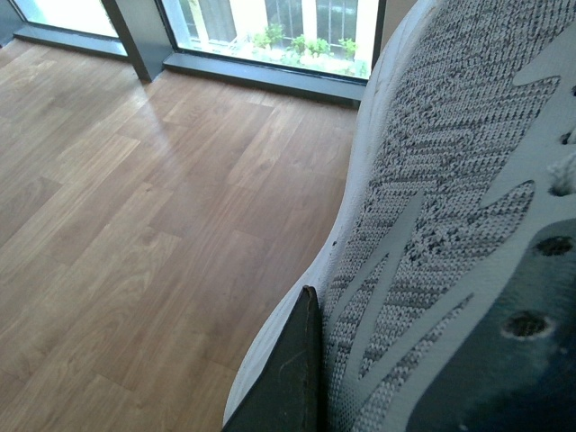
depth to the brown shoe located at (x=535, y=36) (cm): No brown shoe in view.
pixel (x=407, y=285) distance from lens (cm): 7.2
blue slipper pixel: Not in frame.
